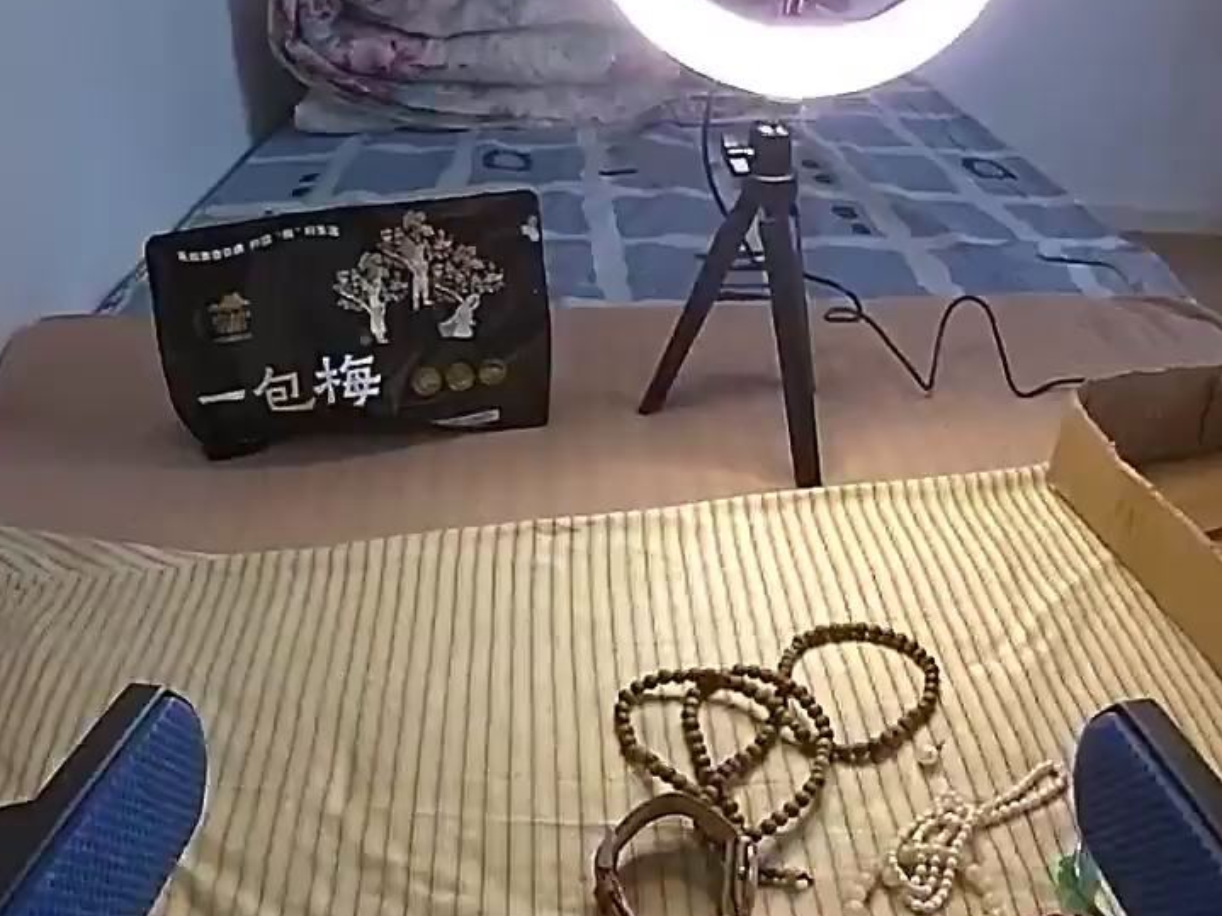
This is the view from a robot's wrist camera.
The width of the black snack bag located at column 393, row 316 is 12.4 centimetres.
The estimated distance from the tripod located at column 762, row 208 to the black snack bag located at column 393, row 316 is 22.0 centimetres.
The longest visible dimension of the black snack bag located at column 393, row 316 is 23.3 centimetres.
